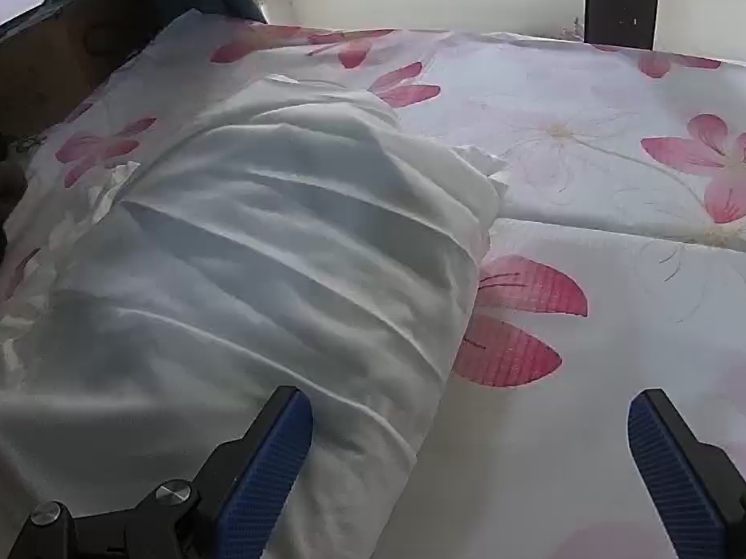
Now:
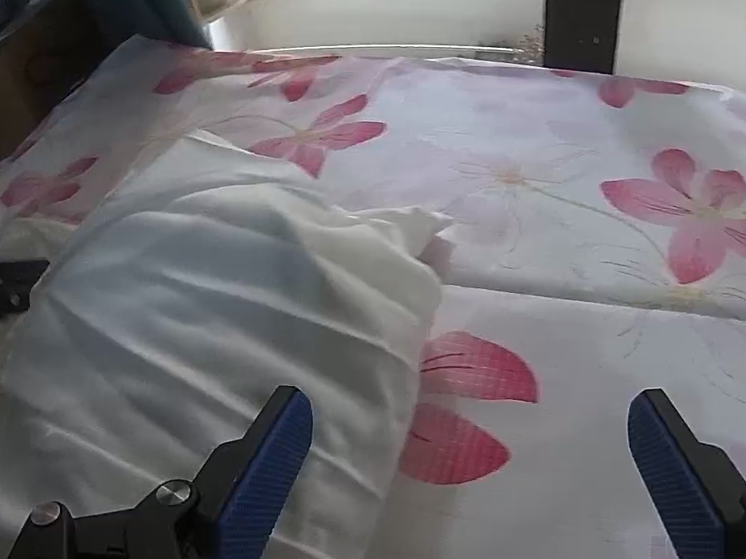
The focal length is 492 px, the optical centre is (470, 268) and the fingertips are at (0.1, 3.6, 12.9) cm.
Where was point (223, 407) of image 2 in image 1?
[304, 279]
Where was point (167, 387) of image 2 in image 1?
[249, 263]
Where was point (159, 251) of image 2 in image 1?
[240, 155]
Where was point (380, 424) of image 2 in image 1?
[444, 305]
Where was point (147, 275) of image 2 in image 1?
[229, 174]
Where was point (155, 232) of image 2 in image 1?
[236, 141]
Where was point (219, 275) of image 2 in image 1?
[301, 172]
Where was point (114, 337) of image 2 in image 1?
[196, 224]
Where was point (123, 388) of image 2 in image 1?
[201, 266]
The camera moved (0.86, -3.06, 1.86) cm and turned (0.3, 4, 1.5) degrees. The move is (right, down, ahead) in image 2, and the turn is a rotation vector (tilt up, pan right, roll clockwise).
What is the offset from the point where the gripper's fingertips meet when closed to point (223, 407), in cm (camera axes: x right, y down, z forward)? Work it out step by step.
Same point in image 1: (304, 279)
Lens distortion: too large to triangulate
Depth ~ 11.6 cm
Right of the camera ~ -6.6 cm
Down from the camera ~ 3.7 cm
From the fingertips = (right, down, depth) - fingertips = (-6.6, 3.7, 11.6) - (0.1, 3.6, 12.9) = (-6.7, 0.1, -1.3) cm
Between the fingers? no
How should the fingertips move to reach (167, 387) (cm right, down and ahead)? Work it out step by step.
Same point in image 1: (249, 263)
Lens distortion: too large to triangulate
Depth ~ 11.5 cm
Right of the camera ~ -8.4 cm
Down from the camera ~ 3.3 cm
From the fingertips = (right, down, depth) - fingertips = (-8.4, 3.3, 11.5) - (0.1, 3.6, 12.9) = (-8.5, -0.3, -1.4) cm
Between the fingers? no
